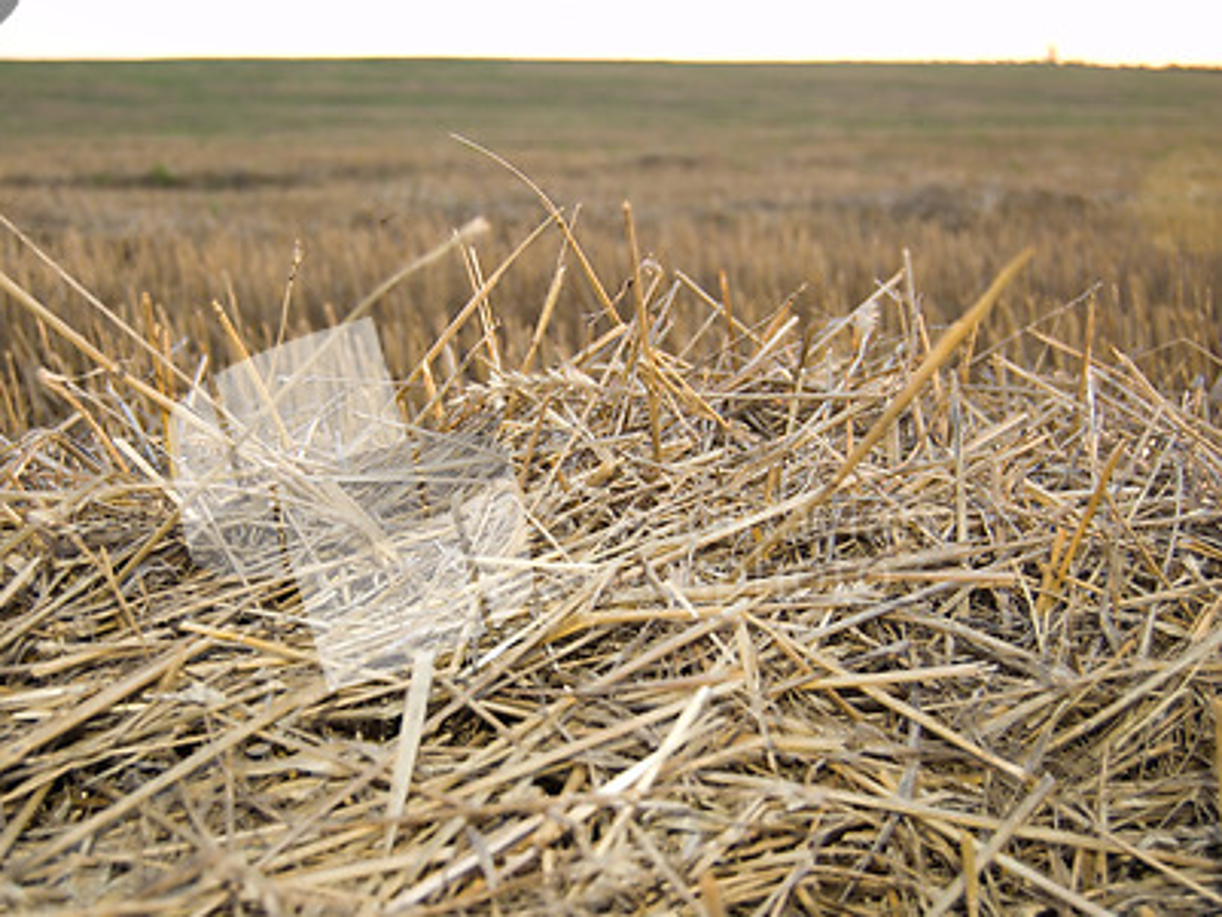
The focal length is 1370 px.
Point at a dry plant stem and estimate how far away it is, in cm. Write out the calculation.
Position in the image: (891, 409)
Edge pixels: (745, 574), (1031, 251)
Apparent span = √((1031 − 745)² + (574 − 251)²) = 431 px
Real span ≈ 19.0 cm
Depth = focal length × real span / apparent span = 1370 × 19.0 / 431 = 60.4 cm
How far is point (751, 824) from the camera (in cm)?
59.4
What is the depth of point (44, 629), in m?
0.675
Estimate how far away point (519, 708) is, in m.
0.643
